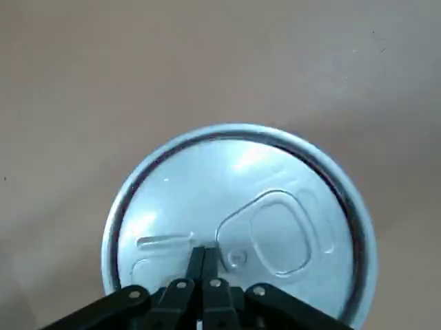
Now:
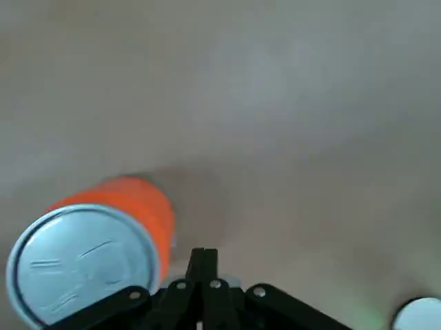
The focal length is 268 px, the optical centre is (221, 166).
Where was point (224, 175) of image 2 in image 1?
[377, 123]
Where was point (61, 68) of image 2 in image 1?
[142, 16]
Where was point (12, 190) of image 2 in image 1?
[95, 178]
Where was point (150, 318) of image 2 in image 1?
on the gripper
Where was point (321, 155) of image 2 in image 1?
out of view
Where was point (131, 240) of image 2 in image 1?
[316, 186]
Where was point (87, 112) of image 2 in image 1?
[178, 64]
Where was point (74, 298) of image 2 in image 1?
hidden
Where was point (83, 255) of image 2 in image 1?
[228, 222]
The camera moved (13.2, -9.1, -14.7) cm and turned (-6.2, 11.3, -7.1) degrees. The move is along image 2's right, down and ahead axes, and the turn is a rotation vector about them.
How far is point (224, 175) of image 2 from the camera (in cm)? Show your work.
In image 1: (377, 123)
Lens distortion: small
Corrected for the turn = (377, 123) rotated by (6.2, -11.3, 7.1) degrees = (320, 113)
Parallax in x = 320 - 224 = 96 px
Pixels from centre = 320 - 221 = 99 px
Depth = (focal length * move right - pixels from centre * move ahead) / parallax = (268 * 13.2 - 99 * (-14.7)) / 96 = (3537.6 - (-1455.3)) / 96 = 4992.9 / 96 = 52.0 cm
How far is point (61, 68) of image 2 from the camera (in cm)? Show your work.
In image 1: (142, 16)
Lens distortion: small
Corrected for the turn = (142, 16) rotated by (6.2, -11.3, 7.1) degrees = (96, -53)
Parallax in y = -53 - 68 = -121 px
Pixels from centre = -53 - 166 = -219 px
Depth = (focal length * move down - pixels from centre * move ahead) / parallax = (268 * (-9.1) - (-219) * (-14.7)) / (-121) = (-2438.8 - 3219.3) / (-121) = -5658.1 / (-121) = 46.8 cm
